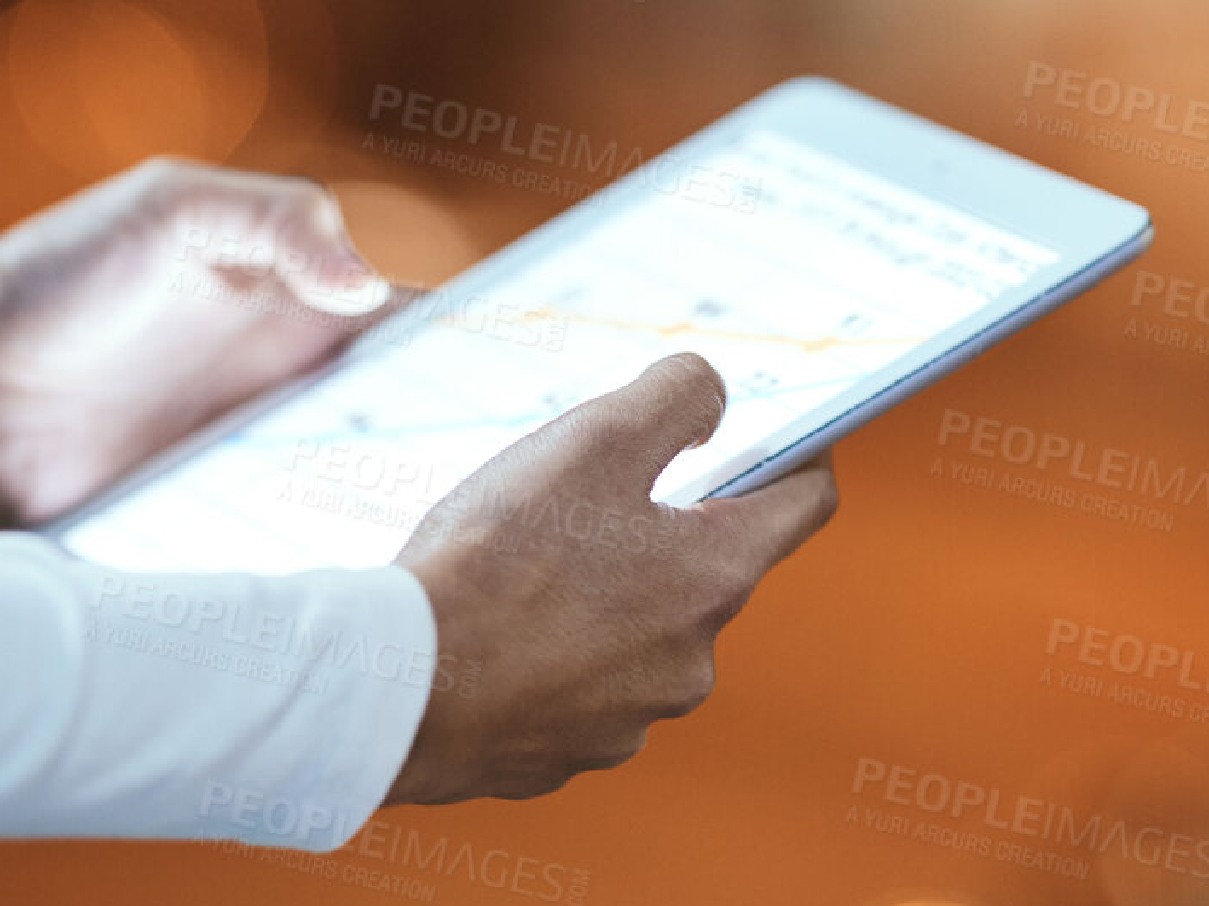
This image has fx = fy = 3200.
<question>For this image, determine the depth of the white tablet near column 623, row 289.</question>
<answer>0.656 m</answer>
